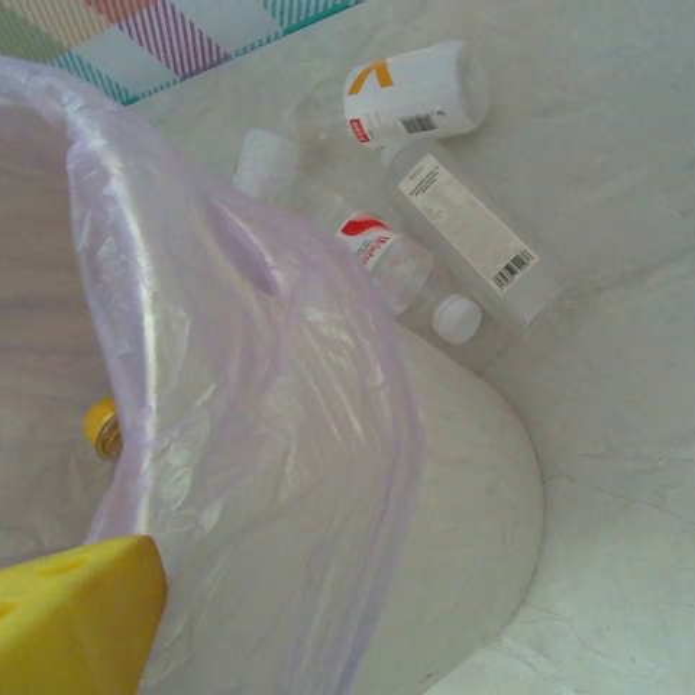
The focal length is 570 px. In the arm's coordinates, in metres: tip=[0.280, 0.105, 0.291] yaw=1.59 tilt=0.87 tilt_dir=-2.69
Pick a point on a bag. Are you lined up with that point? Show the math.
Bag: pixel (270, 464)
Going straight down, the gripper lands at: (654, 538)
Error right in the image ≈ -0.039 m
Error up in the image ≈ 0.019 m
Image right, in the arm's axes = (cos(yaw), sin(yaw)) = (cos(1.59), sin(1.59)) = (-0.019, 1.000)
Image up, in the arm's axes = (-sin(yaw), cos(yaw)) = (-1.000, -0.019)
Move = error right × image right + error up × image up = -0.039 × (-0.019, 1.000) + 0.019 × (-1.000, -0.019) = (-0.018, -0.039) m
New position = tip + move = (0.280, 0.105) + (-0.018, -0.039) = (0.262, 0.066) m
Length of the move = √((-0.018)² + (-0.039)²) = 0.043 m
Lined up (within 0.02 m)? 0.043 ≥ 0.02, so no
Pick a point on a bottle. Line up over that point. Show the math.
Bottle: pixel (427, 93)
Going straight down, the gripper lands at: (654, 538)
Error right in the image ≈ -0.109 m
Error up in the image ≈ 0.307 m
Image right, in the arm's axes = (cos(yaw), sin(yaw)) = (cos(1.59), sin(1.59)) = (-0.019, 1.000)
Image up, in the arm's axes = (-sin(yaw), cos(yaw)) = (-1.000, -0.019)
Move = error right × image right + error up × image up = -0.109 × (-0.019, 1.000) + 0.307 × (-1.000, -0.019) = (-0.305, -0.115) m
New position = tip + move = (0.280, 0.105) + (-0.305, -0.115) = (-0.025, -0.010) m
Length of the move = √((-0.305)² + (-0.115)²) = 0.326 m
Already lined up (within 0.02 m)? 0.326 ≥ 0.02, so no
